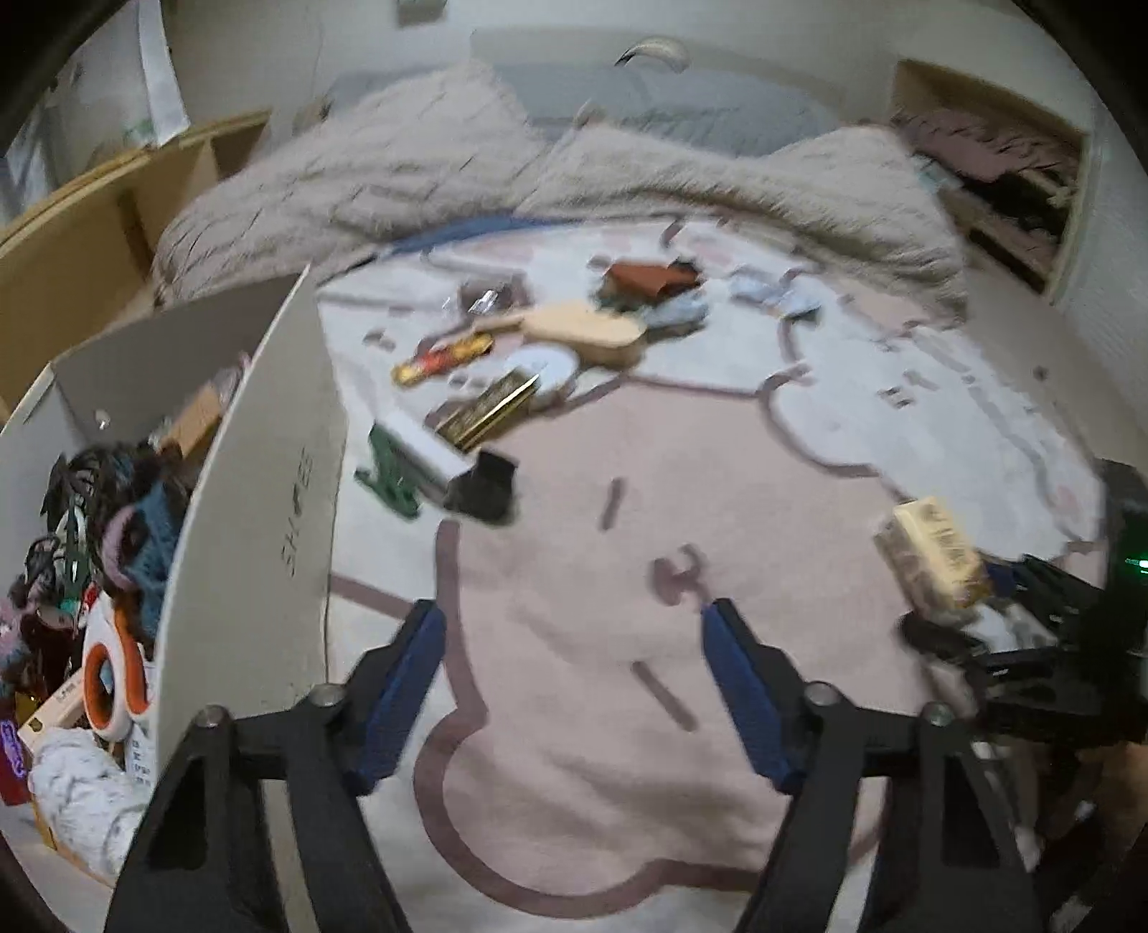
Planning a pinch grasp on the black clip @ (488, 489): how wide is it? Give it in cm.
roughly 3.2 cm

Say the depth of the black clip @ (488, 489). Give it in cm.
roughly 21.4 cm

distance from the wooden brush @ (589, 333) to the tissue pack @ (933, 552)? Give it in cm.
roughly 26.1 cm

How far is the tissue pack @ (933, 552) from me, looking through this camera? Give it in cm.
roughly 17.1 cm

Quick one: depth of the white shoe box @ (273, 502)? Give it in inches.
roughly 5.5 in

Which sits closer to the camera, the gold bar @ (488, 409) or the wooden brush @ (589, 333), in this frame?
the gold bar

